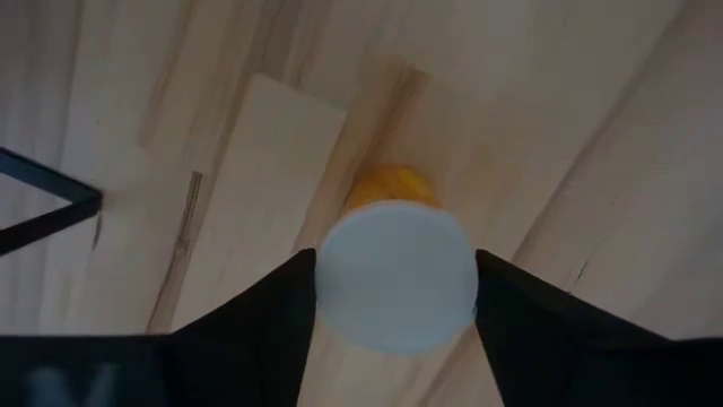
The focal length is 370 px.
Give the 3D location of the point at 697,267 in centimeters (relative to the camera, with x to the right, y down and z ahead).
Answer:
(15.0, 2.7, 16.3)

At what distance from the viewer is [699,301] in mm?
168

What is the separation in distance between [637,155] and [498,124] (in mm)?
59

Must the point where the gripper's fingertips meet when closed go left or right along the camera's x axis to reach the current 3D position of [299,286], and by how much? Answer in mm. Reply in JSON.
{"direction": "left", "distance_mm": 25}

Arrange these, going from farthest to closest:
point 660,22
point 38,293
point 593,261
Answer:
point 38,293 → point 593,261 → point 660,22

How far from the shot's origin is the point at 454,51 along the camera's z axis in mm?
141

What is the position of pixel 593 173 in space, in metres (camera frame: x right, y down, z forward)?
(0.097, -0.014, 0.153)

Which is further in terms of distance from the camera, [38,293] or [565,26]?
[38,293]

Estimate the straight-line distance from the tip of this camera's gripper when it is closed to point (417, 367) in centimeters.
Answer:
10.6

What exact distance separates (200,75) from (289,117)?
40 millimetres

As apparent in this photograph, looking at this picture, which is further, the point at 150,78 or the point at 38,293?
the point at 38,293

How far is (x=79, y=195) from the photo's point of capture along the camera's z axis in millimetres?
168

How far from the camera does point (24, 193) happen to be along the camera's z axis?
0.559 ft

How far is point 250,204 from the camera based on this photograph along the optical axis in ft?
0.55

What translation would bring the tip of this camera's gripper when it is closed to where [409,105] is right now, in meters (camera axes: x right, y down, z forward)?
(0.008, -0.060, 0.039)

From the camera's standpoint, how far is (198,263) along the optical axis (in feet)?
0.58

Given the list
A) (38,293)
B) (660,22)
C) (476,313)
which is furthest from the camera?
(38,293)

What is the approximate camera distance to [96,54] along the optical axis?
0.15m

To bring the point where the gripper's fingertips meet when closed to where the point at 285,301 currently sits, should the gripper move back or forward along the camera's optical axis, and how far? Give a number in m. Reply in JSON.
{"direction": "back", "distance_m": 0.037}

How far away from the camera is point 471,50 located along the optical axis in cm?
14.0

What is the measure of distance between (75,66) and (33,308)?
0.13m

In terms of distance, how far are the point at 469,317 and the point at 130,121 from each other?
0.518 feet

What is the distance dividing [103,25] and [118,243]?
98 mm

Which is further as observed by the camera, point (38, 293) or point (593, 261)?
point (38, 293)

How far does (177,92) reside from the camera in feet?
0.50

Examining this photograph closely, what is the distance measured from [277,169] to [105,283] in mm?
112

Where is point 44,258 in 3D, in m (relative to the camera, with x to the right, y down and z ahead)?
(-0.161, 0.026, 0.183)
